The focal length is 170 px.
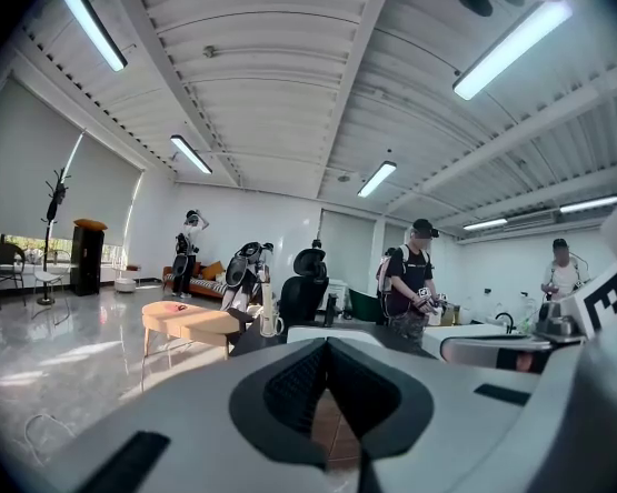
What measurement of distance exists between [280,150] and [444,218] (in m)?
4.426

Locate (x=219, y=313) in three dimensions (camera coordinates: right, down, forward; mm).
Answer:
(-914, 667, 1544)

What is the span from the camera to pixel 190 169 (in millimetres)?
3418

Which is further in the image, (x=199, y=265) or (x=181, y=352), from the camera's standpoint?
(x=199, y=265)

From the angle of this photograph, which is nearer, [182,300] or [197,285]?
[182,300]

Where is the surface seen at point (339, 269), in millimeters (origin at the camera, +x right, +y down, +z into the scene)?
(770, 567, 4077)

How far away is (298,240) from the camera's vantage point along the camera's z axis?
400.0cm

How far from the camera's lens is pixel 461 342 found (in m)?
0.104

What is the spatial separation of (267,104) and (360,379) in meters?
2.513

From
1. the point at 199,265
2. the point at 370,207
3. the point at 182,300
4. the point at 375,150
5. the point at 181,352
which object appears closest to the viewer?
the point at 181,352

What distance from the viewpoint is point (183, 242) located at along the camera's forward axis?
115.26 inches

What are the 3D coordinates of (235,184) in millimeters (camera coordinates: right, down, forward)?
(-1742, -1461, 3761)

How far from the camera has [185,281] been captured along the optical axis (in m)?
2.981

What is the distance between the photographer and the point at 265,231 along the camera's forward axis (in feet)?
12.915

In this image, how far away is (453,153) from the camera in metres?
1.713

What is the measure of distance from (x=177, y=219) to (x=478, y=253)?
823.4 cm

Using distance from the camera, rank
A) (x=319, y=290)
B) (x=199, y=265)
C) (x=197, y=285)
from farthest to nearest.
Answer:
(x=199, y=265) > (x=197, y=285) > (x=319, y=290)

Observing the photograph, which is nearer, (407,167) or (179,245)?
(407,167)

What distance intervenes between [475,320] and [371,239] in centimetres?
389.6

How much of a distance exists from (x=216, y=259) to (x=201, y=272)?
45.2 cm

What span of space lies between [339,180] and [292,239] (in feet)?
6.121

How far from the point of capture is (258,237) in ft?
12.809

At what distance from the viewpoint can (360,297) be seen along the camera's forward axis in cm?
353.1
